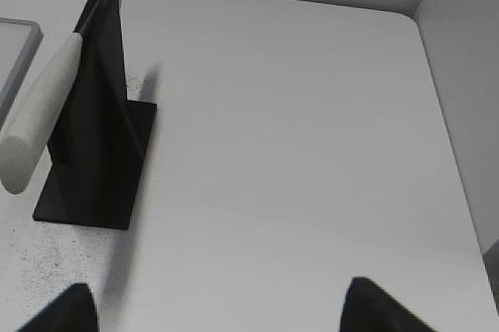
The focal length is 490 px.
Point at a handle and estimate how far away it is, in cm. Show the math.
Location: (22, 145)
Endpoints: (22, 102), (56, 118)
Span in pixels = √((56 - 22)² + (118 - 102)²) = 38 px
Actual span ≈ 2.0 cm
Distance = focal length · actual span / span in pixels = 490 · 2.0 / 38 = 25.8 cm
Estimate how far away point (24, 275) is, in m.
0.374
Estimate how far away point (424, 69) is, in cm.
56.9
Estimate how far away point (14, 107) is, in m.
0.481
